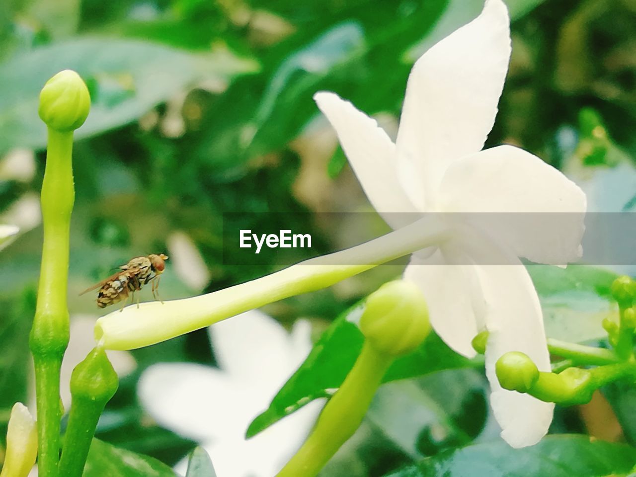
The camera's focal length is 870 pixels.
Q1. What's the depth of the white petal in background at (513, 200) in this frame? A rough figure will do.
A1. 5 centimeters

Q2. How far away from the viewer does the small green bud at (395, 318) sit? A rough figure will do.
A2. 5 centimeters

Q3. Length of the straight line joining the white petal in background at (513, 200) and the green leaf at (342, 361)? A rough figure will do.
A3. 2 centimeters

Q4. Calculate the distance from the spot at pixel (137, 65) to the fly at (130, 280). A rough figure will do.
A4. 3 centimeters

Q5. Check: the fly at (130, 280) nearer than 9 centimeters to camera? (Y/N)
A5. Y

